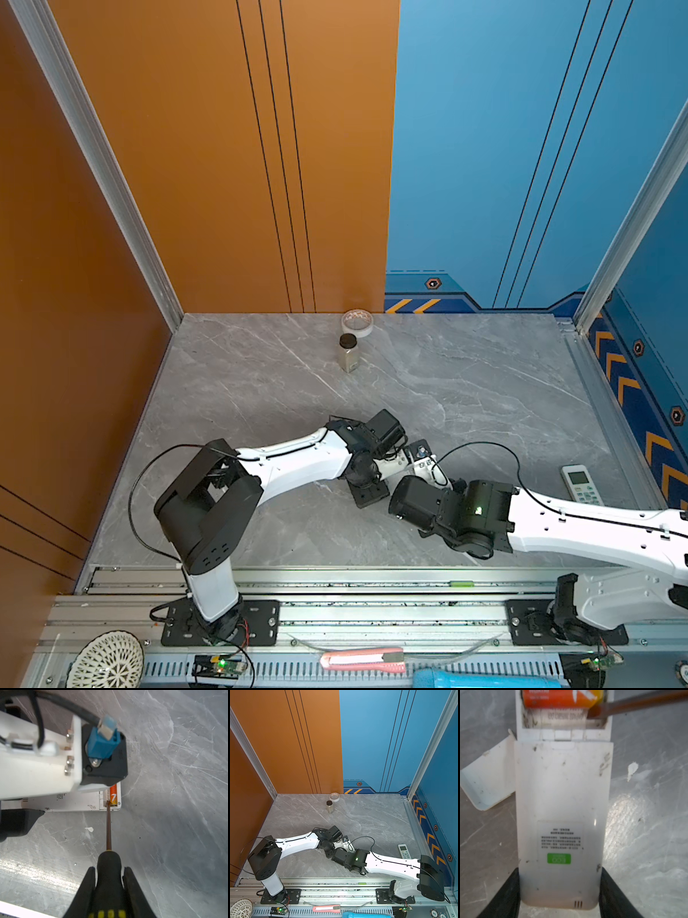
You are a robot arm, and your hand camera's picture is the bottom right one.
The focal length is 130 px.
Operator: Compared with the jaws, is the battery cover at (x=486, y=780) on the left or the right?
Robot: Left, as far as I can tell.
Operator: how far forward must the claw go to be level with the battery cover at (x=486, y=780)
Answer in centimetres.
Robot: Approx. 4.3 centimetres.
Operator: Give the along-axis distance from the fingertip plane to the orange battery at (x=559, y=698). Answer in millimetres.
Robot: 21 millimetres from the fingertips.
